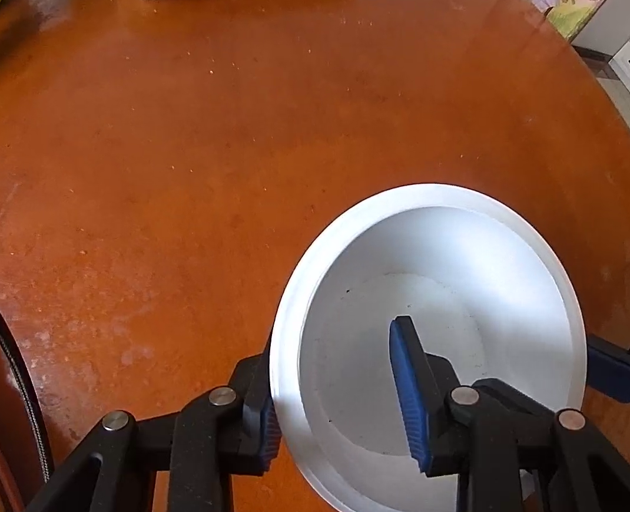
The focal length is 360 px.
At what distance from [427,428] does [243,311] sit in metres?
0.094

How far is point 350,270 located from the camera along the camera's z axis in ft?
0.422

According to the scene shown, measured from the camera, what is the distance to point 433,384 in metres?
0.083

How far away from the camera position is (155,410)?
127mm

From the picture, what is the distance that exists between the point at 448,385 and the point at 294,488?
3.36 inches

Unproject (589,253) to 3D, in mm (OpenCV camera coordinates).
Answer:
(181, 1, 190)

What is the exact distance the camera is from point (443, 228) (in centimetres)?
12.0

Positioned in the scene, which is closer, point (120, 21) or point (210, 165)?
point (210, 165)

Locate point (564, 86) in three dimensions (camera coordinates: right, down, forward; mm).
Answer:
(238, -161, 257)

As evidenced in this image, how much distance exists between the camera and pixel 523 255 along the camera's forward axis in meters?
0.112

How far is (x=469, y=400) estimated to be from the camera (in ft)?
0.243

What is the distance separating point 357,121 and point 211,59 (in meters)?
0.099

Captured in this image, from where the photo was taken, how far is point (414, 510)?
0.081 meters

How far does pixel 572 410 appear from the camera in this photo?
6.3 centimetres

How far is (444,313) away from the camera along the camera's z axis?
0.466 feet

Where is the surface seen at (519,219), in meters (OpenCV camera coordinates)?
(0.071, -0.012, 0.111)

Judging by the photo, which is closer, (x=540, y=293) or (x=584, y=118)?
(x=540, y=293)

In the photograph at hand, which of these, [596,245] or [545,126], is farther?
[545,126]

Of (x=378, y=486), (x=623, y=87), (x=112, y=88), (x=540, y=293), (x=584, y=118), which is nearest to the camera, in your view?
(x=378, y=486)

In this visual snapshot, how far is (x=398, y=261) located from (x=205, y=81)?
14.9 centimetres

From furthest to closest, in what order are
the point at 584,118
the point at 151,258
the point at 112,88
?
the point at 584,118, the point at 112,88, the point at 151,258

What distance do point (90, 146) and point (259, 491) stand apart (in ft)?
0.600

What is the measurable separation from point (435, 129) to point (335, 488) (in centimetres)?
19.4
